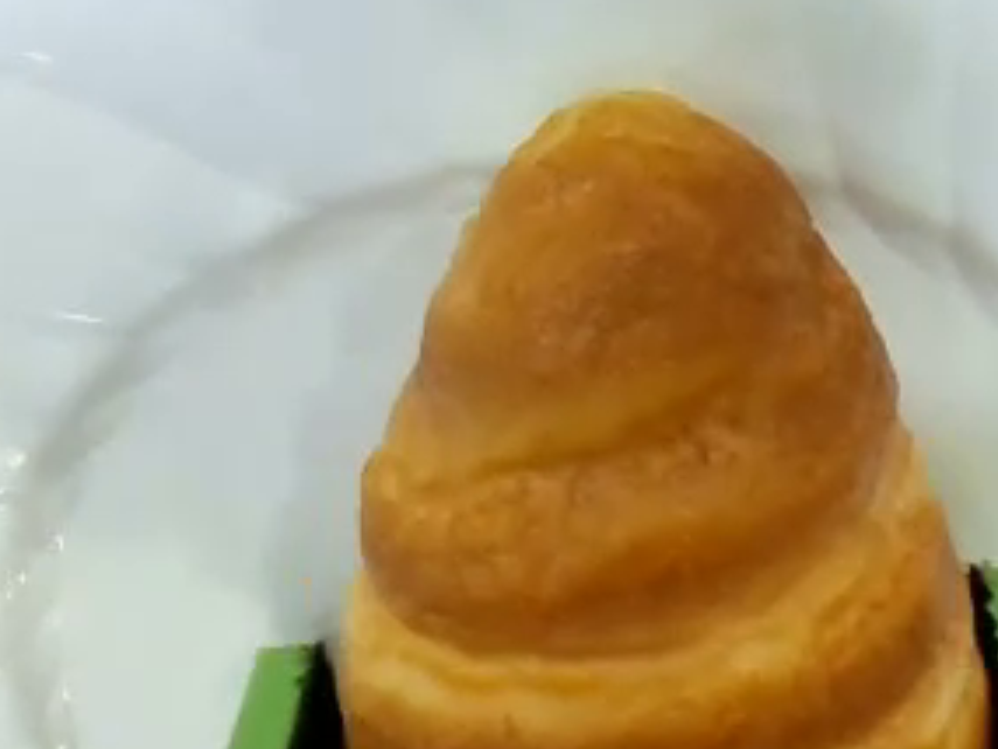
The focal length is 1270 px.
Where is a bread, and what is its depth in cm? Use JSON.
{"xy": [663, 687], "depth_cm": 10.2}
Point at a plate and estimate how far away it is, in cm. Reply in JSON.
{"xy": [82, 285], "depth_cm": 11.9}
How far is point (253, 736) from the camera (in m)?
0.120
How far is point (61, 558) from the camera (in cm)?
13.6
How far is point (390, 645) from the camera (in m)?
0.108
